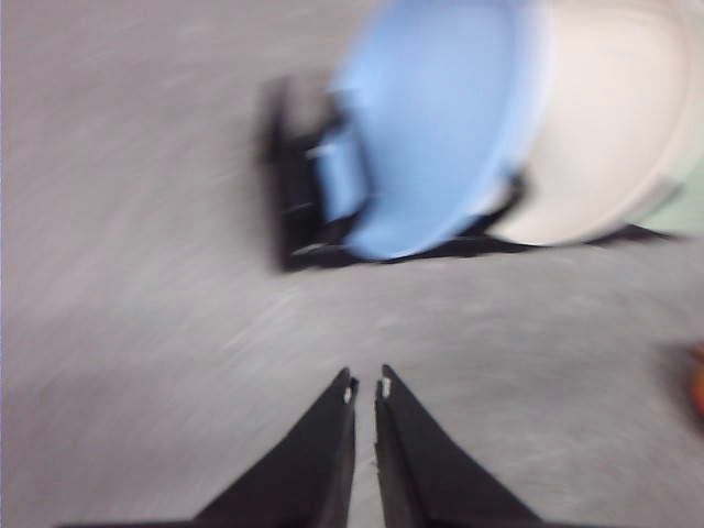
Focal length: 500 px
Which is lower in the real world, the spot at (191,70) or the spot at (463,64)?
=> spot at (191,70)
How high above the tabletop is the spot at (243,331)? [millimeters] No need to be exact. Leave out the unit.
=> 0
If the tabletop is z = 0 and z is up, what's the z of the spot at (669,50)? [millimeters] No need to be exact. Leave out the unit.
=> 171
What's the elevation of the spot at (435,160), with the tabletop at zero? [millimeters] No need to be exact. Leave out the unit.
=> 90
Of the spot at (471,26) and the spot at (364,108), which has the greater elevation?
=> spot at (471,26)
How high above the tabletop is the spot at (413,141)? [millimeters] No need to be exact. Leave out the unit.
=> 79
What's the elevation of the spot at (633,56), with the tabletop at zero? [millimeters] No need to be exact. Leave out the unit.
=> 152
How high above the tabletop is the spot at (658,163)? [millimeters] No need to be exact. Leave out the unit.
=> 135
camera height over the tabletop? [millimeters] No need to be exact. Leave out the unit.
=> 327
